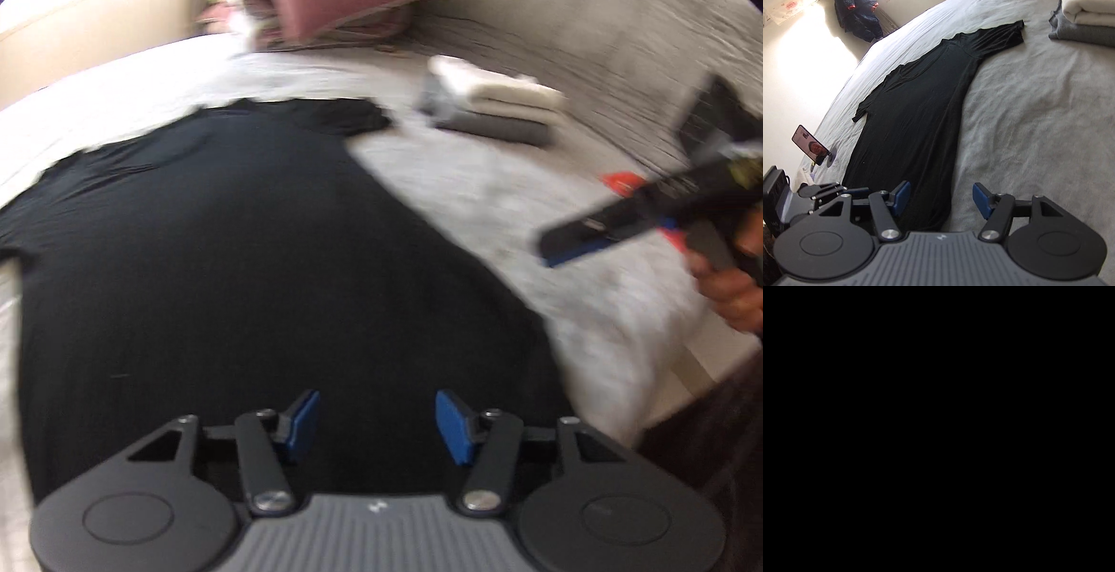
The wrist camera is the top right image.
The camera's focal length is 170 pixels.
Query: Can you tell how far the black dress near (x=915, y=120) is from the camera? A rough figure will do. Write numbers in words.
Result: Thirty-three centimetres
Query: Camera-to-point at (x=1007, y=207) range? A rough figure will do. Write numbers in words.
Result: Eight centimetres
Query: State how much farther from the camera the point at (x=851, y=22) is than the point at (x=963, y=78). A rough figure will do. Write numbers in words.
Result: One hundred fifty centimetres
Query: please estimate depth for the point at (x=907, y=16)
A rough figure will do. Write numbers in words.
Result: Two hundred thirteen centimetres
Query: Depth ordering question: the point at (x=991, y=161) in front of the point at (x=975, y=76) relative to the camera? (Y/N)
Result: Y
